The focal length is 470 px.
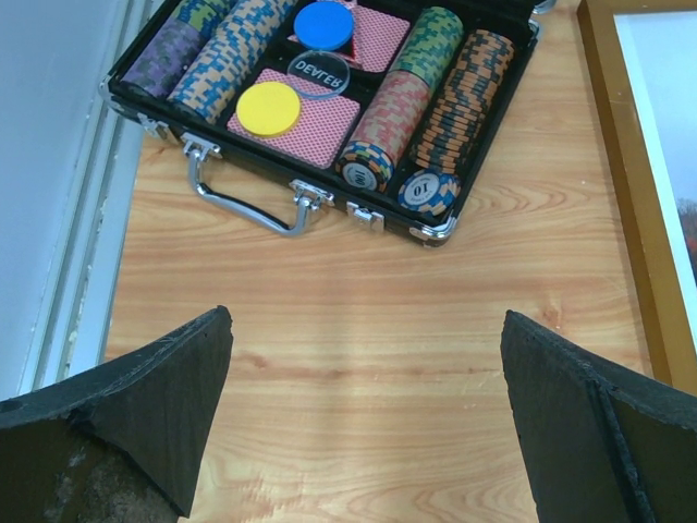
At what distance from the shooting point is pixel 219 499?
0.309m

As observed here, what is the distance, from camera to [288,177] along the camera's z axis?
345 millimetres

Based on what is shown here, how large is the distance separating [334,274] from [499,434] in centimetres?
16.0

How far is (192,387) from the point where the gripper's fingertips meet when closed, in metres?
0.055

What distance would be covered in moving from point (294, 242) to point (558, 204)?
206mm

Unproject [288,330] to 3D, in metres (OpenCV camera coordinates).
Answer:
(-0.043, 0.050, 0.343)

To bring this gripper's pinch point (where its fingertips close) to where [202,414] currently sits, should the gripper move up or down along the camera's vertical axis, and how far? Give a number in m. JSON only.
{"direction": "down", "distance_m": 0.021}

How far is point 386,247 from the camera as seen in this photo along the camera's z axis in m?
0.357

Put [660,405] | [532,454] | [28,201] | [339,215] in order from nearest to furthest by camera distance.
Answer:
[660,405] < [532,454] < [339,215] < [28,201]

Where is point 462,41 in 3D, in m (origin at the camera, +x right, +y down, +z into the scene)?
(0.092, -0.177, 0.376)

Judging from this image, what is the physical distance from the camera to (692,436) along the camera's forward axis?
61 millimetres

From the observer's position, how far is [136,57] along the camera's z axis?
38.3 centimetres

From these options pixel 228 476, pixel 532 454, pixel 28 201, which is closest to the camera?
pixel 532 454

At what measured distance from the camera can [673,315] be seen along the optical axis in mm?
307

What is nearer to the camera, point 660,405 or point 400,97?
point 660,405

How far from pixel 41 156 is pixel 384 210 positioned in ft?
0.991

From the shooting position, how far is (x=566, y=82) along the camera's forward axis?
0.394 metres

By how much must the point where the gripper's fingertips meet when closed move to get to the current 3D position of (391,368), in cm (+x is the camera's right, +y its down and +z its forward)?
(2.5, 5.6, 17.8)

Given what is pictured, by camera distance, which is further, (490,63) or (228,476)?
(490,63)

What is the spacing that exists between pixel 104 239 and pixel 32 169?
0.272 ft

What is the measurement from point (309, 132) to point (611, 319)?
263mm

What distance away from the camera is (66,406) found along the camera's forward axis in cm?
7.6

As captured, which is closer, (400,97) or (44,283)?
(400,97)

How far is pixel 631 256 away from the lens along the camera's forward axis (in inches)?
13.27

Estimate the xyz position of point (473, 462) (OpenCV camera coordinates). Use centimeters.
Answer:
(8.2, 13.2, 30.3)

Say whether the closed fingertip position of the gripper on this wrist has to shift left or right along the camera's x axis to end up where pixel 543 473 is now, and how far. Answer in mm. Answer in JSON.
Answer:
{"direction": "right", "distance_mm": 43}

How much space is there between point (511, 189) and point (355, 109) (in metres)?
0.138
